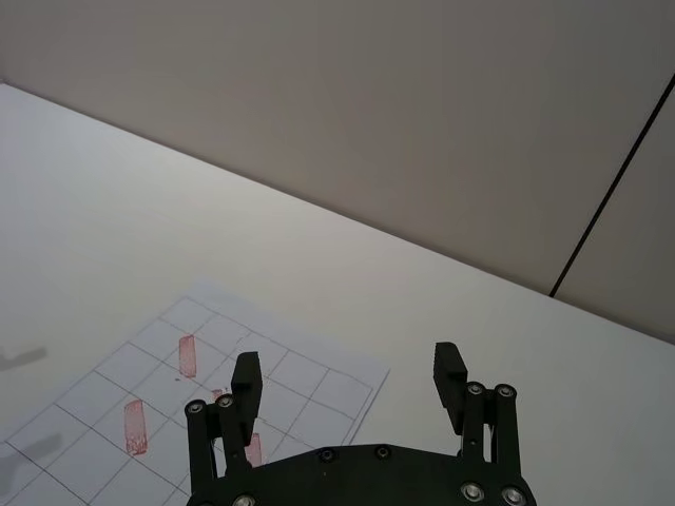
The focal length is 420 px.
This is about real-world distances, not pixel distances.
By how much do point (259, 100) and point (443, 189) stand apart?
237mm

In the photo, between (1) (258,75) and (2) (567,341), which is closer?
(2) (567,341)

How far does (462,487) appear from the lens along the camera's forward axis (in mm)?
102

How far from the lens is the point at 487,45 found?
1.130 feet

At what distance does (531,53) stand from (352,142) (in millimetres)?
190

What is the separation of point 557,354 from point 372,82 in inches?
12.23

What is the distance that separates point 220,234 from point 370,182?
17.7 cm

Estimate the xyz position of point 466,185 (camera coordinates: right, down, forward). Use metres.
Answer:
(0.132, -0.069, 0.418)

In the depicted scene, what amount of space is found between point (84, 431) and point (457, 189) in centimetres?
38.0

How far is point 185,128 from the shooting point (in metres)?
0.569

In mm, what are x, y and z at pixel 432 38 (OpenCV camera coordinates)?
(85, -189, 362)

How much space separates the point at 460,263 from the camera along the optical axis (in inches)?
18.05

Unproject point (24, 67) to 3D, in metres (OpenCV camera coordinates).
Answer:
(-0.507, -0.303, 0.672)

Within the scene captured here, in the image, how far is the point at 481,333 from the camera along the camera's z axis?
0.386m

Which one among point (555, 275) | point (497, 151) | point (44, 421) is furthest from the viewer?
point (555, 275)

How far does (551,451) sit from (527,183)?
0.229 metres

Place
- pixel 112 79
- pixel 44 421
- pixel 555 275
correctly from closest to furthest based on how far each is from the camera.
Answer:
pixel 44 421 < pixel 555 275 < pixel 112 79

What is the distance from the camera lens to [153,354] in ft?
1.102

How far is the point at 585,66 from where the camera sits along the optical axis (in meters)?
0.319

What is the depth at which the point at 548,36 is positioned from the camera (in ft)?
1.052

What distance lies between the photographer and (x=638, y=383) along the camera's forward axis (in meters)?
0.359

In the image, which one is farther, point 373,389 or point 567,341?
point 567,341

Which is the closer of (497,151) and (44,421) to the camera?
(44,421)
